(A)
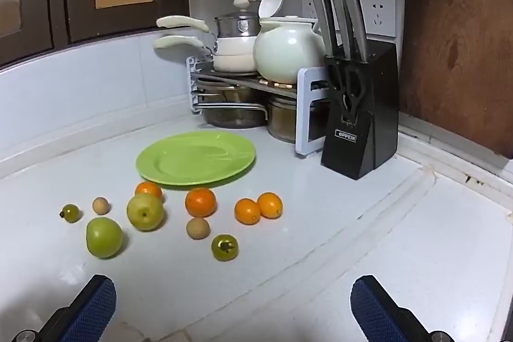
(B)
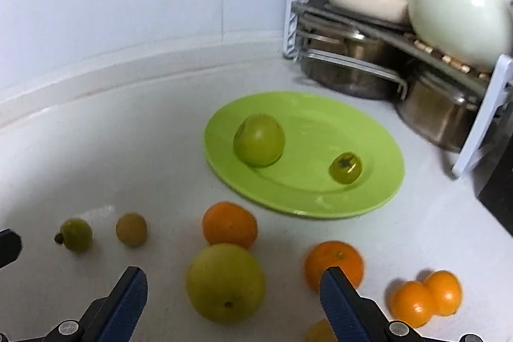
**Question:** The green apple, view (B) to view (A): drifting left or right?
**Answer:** left

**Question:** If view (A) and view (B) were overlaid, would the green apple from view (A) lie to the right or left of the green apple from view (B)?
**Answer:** left

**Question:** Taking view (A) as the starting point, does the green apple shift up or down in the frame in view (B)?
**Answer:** up

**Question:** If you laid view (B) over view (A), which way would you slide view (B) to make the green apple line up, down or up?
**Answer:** down

